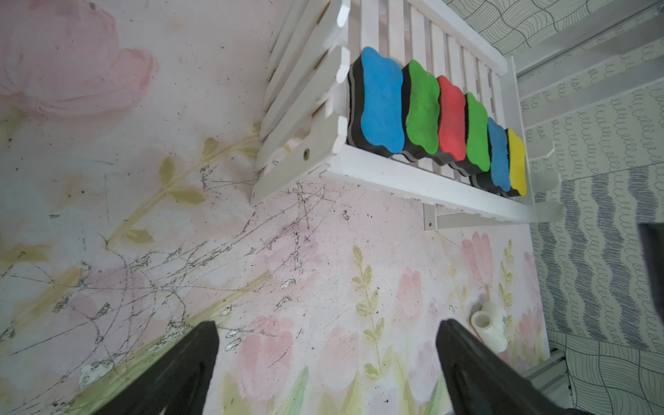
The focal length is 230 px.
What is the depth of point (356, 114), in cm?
15.9
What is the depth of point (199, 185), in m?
0.23
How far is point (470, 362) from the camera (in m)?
0.08
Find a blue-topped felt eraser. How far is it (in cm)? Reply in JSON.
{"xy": [374, 75], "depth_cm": 16.3}
